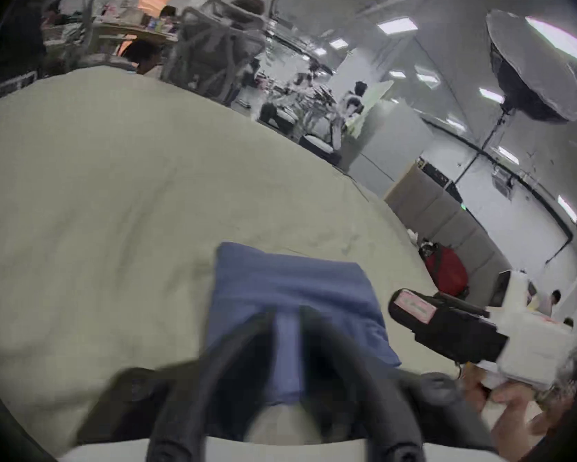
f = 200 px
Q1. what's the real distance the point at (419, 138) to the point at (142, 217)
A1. 3.850 meters

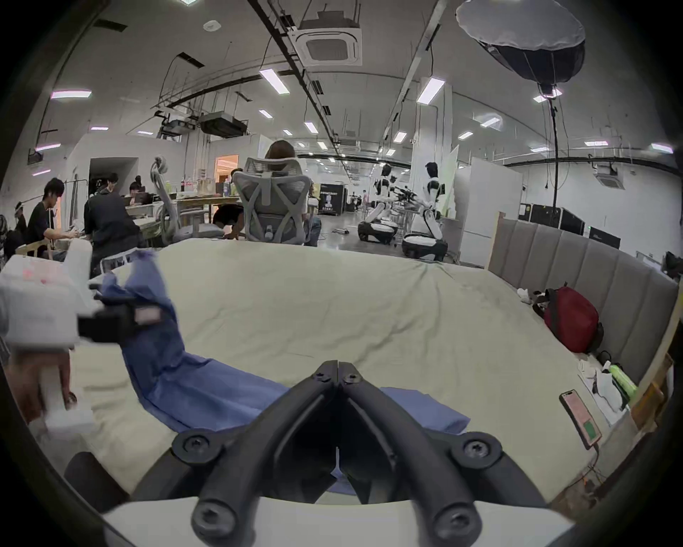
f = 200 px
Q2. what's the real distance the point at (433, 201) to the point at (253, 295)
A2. 2.835 meters

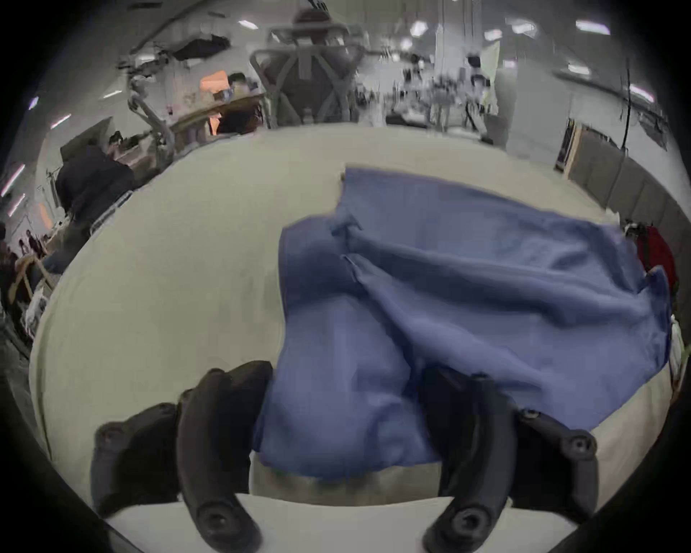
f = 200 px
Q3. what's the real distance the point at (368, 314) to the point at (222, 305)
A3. 0.101 meters

